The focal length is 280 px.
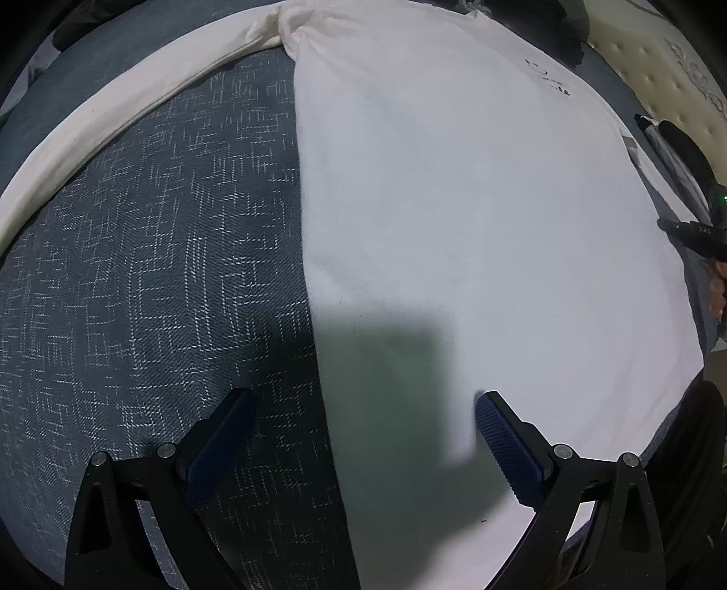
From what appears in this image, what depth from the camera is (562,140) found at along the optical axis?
232 millimetres

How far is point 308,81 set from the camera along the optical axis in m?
0.182

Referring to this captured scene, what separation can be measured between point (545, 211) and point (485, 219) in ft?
0.241

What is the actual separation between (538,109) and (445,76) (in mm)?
143

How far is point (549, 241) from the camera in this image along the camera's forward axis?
0.183m

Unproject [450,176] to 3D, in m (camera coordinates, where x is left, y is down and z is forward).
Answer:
(-0.063, -0.096, 0.179)

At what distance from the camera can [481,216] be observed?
17.5 centimetres

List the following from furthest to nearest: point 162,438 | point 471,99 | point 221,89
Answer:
point 471,99
point 221,89
point 162,438

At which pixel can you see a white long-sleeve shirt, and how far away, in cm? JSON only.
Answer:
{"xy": [454, 204], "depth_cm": 17.3}

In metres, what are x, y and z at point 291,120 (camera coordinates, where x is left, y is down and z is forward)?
(0.053, -0.141, 0.169)

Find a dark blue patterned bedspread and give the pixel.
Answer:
(159, 272)

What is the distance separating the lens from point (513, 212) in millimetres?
182

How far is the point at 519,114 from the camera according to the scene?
8.89 inches

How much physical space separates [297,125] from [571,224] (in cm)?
24.6

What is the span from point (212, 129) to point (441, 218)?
17.8 centimetres

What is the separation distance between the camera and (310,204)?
0.515 ft

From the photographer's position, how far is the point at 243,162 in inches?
5.98

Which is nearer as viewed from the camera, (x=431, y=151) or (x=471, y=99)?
(x=431, y=151)

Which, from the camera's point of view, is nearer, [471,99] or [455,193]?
[455,193]
